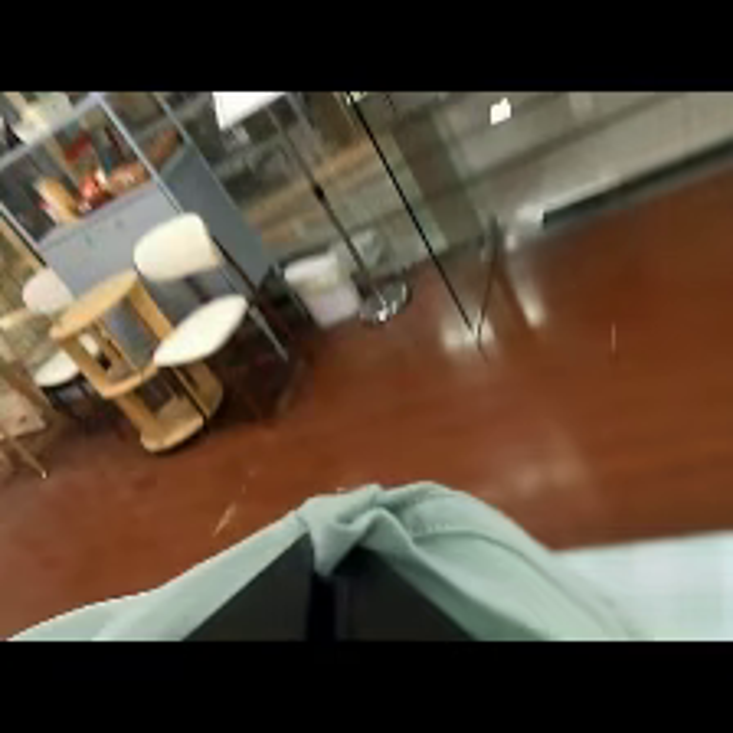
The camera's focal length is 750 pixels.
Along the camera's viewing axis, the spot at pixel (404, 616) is 14.3 centimeters out.
